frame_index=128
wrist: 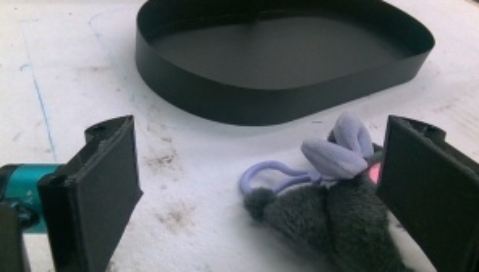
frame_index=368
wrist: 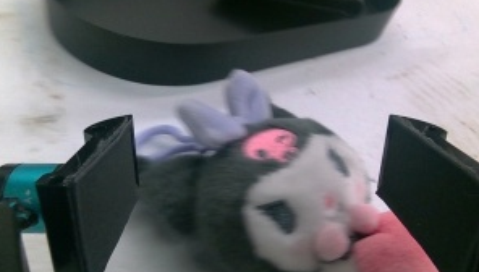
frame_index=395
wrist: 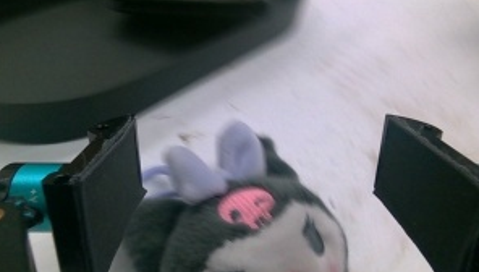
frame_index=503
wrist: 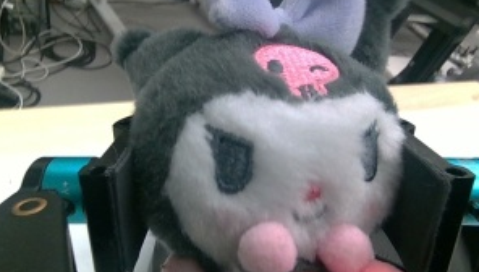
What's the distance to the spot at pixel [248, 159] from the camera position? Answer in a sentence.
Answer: The z-distance from the camera to the spot at pixel [248, 159] is 0.072 metres.
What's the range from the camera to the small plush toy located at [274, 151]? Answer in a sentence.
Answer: Looking through the camera, the small plush toy located at [274, 151] is about 0.072 metres away.
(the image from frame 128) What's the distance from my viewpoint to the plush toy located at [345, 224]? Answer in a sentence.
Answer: The camera is separated from the plush toy located at [345, 224] by 0.146 metres.
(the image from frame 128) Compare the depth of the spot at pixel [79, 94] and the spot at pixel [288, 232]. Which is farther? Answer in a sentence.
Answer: Given the spot at pixel [79, 94] and the spot at pixel [288, 232], the farther one from the lens is the spot at pixel [79, 94].
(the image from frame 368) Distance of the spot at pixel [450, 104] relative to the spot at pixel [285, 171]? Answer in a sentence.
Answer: The distance separating the spot at pixel [285, 171] and the spot at pixel [450, 104] is roughly 0.206 metres.
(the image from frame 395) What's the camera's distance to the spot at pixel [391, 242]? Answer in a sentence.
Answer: The spot at pixel [391, 242] appears at a camera distance of 0.178 metres.
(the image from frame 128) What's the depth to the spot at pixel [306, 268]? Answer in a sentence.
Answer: The spot at pixel [306, 268] has a depth from the camera of 0.166 metres.
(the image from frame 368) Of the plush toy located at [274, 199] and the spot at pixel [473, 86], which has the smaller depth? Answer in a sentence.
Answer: Between the spot at pixel [473, 86] and the plush toy located at [274, 199], the nearer to the camera turns out to be the plush toy located at [274, 199].
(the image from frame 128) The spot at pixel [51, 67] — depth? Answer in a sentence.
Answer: The spot at pixel [51, 67] appears at a camera distance of 0.241 metres.
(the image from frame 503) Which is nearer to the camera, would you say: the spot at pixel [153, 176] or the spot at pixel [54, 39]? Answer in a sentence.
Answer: Of the spot at pixel [153, 176] and the spot at pixel [54, 39], the one in front from the camera's view is the spot at pixel [153, 176].
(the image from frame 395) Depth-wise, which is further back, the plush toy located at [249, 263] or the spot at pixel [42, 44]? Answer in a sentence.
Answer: Out of the plush toy located at [249, 263] and the spot at pixel [42, 44], the one further from the camera is the spot at pixel [42, 44].
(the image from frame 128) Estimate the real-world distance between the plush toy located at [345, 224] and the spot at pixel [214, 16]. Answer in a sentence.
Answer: The 3D distance between the plush toy located at [345, 224] and the spot at pixel [214, 16] comes to 0.254 metres.
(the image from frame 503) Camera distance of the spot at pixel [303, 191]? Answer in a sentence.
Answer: Relative to the camera, the spot at pixel [303, 191] sits at a depth of 0.073 metres.
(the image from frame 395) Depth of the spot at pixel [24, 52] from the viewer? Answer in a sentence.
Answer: The distance between the lens and the spot at pixel [24, 52] is 0.227 metres.
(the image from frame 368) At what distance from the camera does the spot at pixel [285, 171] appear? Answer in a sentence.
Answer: The camera sees the spot at pixel [285, 171] at a depth of 0.119 metres.
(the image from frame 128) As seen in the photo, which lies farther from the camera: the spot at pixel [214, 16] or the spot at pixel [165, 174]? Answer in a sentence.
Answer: Comparing the spot at pixel [214, 16] with the spot at pixel [165, 174], the object at greater depth is the spot at pixel [214, 16].
